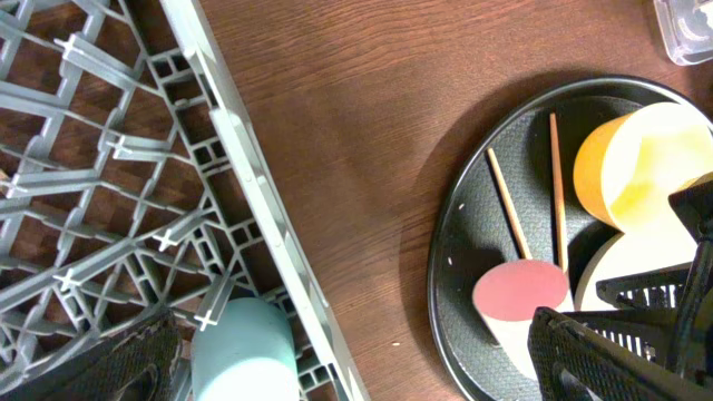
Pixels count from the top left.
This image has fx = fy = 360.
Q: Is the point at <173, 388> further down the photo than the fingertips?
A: yes
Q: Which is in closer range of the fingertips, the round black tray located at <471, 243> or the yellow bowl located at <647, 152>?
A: the round black tray
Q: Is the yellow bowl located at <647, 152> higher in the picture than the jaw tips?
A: yes
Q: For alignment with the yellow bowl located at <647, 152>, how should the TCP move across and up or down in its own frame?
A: 11.2 inches right, 1.5 inches down
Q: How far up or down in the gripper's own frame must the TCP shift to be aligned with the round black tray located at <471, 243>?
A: 4.4 inches down
